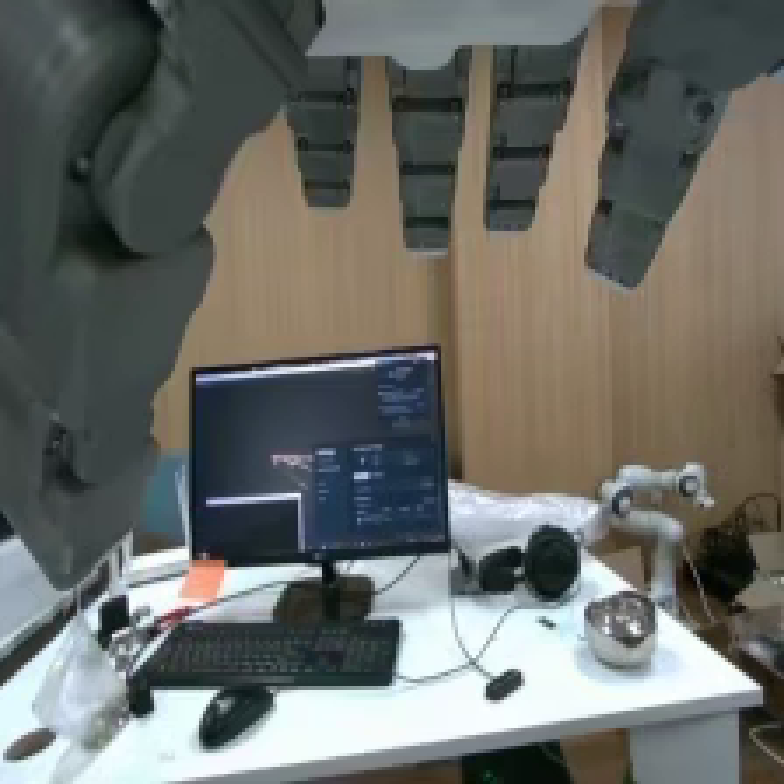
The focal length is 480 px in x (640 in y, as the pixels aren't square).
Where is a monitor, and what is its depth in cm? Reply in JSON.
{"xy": [320, 460], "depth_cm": 101.7}
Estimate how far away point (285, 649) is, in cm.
85.0
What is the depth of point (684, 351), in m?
2.923
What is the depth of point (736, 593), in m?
2.530
